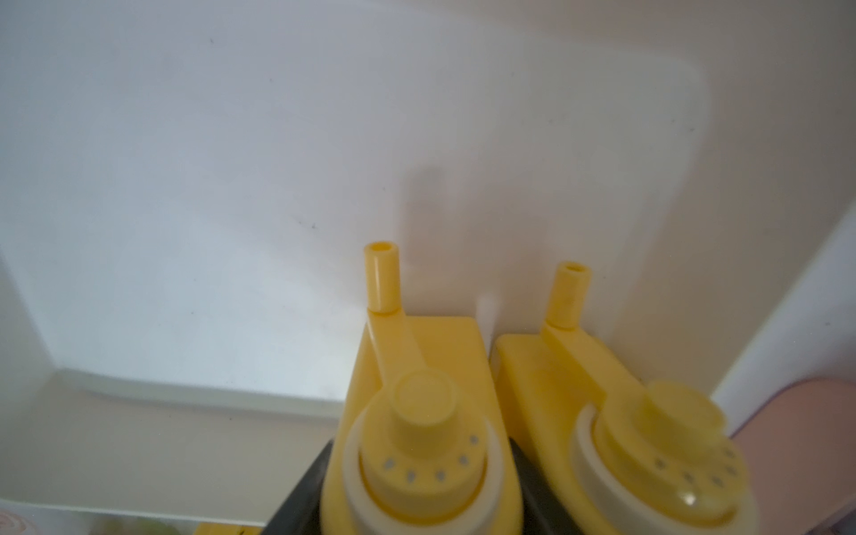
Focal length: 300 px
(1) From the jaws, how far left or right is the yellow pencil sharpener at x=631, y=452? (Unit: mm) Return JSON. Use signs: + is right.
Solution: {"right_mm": 47}
